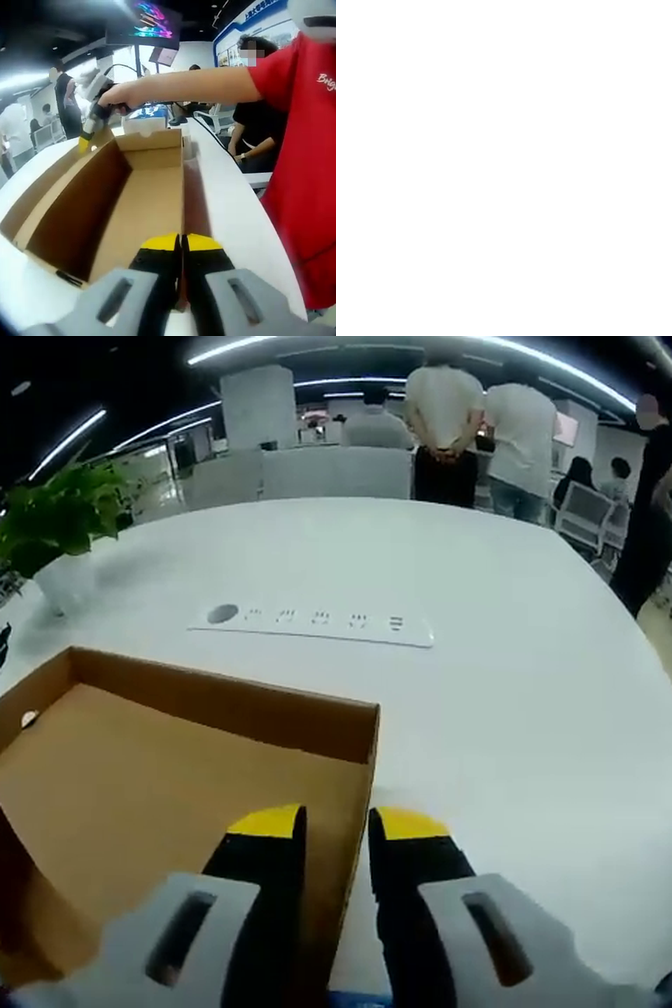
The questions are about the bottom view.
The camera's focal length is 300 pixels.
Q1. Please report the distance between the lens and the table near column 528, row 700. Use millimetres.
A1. 238 mm

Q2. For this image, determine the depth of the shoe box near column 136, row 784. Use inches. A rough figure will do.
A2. 6 in

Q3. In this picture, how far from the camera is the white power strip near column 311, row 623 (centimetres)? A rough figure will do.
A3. 33 cm

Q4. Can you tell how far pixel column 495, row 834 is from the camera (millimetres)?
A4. 161 mm

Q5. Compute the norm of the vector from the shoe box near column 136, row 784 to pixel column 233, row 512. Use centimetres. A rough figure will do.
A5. 79 cm

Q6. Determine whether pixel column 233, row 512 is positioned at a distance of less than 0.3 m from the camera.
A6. nope

